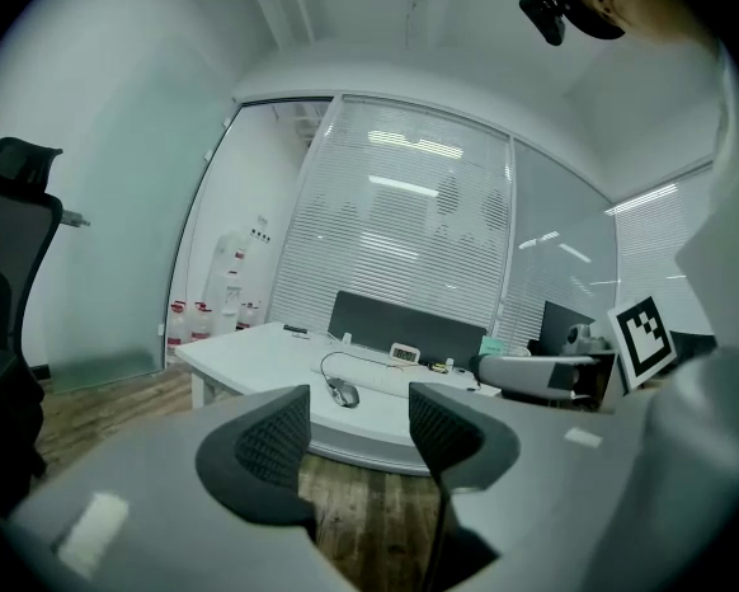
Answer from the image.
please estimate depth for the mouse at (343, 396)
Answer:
41.9 centimetres
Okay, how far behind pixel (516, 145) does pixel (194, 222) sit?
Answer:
35.1 centimetres
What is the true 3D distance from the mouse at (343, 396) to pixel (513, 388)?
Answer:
38.9 centimetres
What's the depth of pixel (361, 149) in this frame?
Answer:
101.8 centimetres
